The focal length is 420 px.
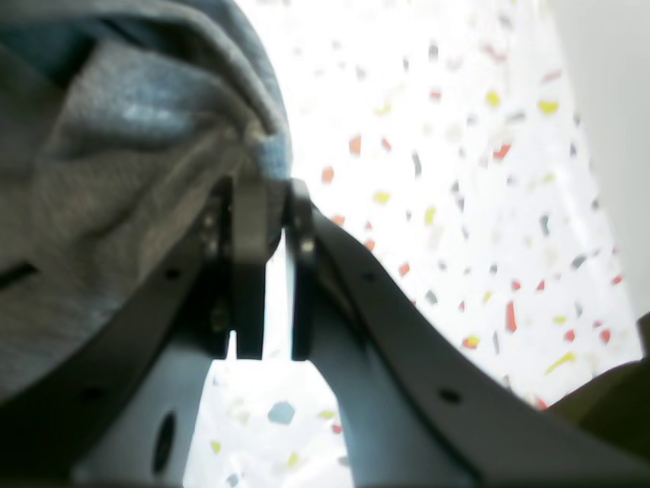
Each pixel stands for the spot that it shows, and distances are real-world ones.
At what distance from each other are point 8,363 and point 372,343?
0.505ft

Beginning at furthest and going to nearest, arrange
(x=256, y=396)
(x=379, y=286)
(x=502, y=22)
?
(x=502, y=22) > (x=256, y=396) > (x=379, y=286)

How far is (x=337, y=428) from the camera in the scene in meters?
0.235

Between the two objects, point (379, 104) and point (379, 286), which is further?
point (379, 104)

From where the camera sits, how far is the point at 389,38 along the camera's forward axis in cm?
24.5

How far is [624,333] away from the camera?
324mm

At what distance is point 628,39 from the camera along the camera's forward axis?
0.321 m

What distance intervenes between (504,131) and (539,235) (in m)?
0.071

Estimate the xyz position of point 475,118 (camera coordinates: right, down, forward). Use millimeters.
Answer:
(90, -76, 269)

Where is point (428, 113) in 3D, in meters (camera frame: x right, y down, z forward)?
(0.059, -0.077, 0.256)

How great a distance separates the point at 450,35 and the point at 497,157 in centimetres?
7.9

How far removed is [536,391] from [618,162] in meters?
0.168

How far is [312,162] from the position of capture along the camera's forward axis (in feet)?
0.742

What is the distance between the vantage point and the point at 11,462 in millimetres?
41

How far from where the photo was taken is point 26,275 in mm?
150

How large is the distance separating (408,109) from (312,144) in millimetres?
64

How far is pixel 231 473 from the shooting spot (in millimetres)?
210

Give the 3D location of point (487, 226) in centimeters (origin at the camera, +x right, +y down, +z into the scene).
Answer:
(9.9, -1.1, 27.4)

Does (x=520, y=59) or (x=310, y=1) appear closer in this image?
(x=310, y=1)

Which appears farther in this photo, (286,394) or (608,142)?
(608,142)

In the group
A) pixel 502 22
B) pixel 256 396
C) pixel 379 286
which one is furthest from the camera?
pixel 502 22

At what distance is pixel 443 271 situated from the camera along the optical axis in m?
0.263

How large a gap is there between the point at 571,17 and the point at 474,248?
170 mm
